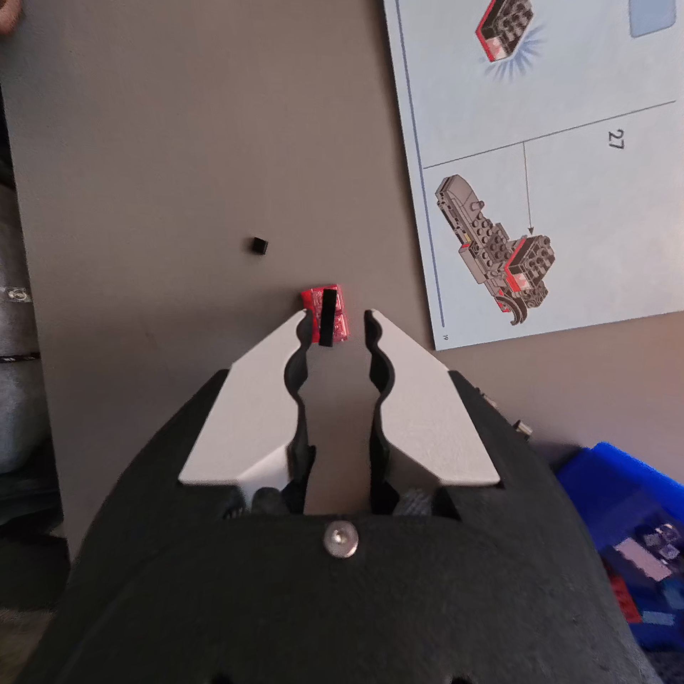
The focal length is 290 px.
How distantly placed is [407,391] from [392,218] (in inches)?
4.38

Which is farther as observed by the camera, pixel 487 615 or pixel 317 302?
pixel 317 302

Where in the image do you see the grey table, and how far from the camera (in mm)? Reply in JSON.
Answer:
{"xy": [166, 166], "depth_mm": 172}

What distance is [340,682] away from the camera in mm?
37

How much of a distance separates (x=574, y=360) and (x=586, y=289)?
3.9 centimetres

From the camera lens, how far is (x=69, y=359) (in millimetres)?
206

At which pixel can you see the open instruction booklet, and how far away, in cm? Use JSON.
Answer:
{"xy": [537, 110], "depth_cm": 14.0}

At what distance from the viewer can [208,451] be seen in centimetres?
6.9

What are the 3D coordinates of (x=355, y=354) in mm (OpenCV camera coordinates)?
(8, 8, 178)

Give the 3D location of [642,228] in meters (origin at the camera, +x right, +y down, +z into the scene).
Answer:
(0.151, -0.057, 0.144)

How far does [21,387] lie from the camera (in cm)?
21.2

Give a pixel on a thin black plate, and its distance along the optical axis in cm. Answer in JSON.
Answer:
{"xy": [328, 318], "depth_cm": 15.1}

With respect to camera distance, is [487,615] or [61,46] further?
[61,46]

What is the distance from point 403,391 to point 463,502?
3.4 centimetres

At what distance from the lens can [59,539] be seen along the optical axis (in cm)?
32.2

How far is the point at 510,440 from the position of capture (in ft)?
0.242

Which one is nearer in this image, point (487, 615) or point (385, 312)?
point (487, 615)

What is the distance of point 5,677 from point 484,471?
3065 millimetres

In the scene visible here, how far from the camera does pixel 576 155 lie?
0.142 m

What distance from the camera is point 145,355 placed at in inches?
7.77
